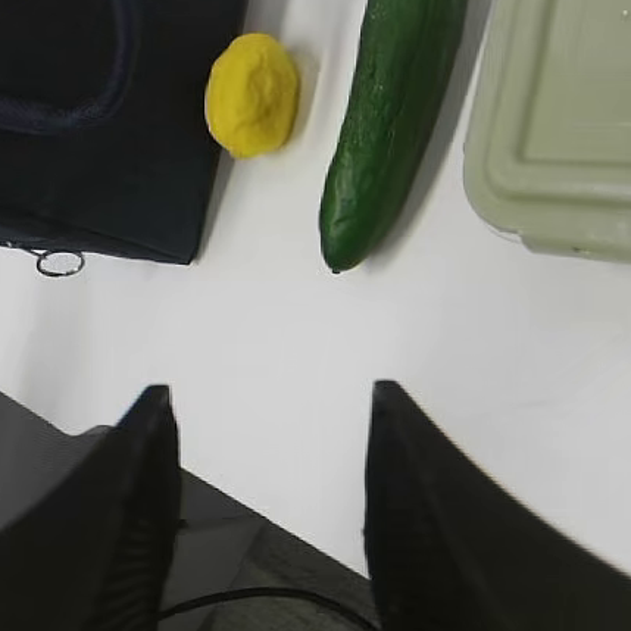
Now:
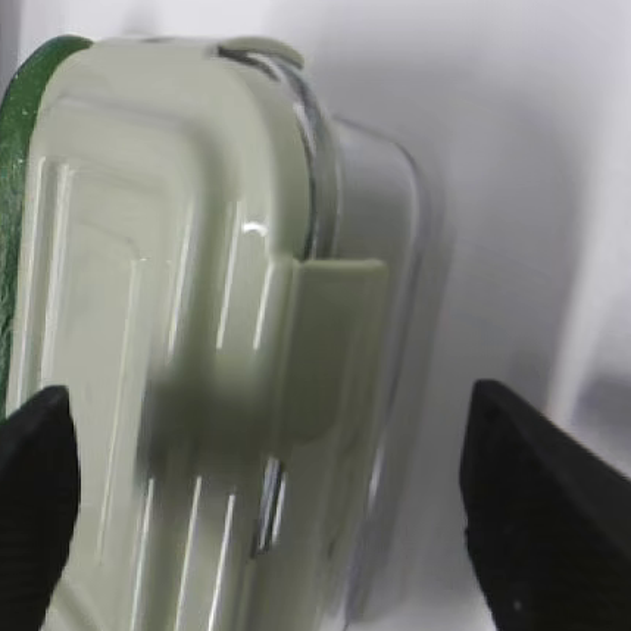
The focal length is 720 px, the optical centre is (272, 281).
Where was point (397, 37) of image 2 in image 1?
out of view
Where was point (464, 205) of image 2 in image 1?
out of view
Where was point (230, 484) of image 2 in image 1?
out of view
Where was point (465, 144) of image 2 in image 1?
out of view
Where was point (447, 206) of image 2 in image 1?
out of view
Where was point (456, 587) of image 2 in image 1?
out of view
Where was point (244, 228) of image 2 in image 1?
out of view
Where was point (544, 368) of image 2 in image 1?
out of view
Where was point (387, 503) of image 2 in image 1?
out of view
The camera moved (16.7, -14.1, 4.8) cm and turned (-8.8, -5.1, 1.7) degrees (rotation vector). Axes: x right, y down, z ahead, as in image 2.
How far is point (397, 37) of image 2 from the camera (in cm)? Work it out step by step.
In image 1: out of view, so can't triangulate
Estimated depth ≈ 16.1 cm
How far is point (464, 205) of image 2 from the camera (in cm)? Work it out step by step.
In image 1: out of view, so can't triangulate
Estimated depth ≈ 14.6 cm
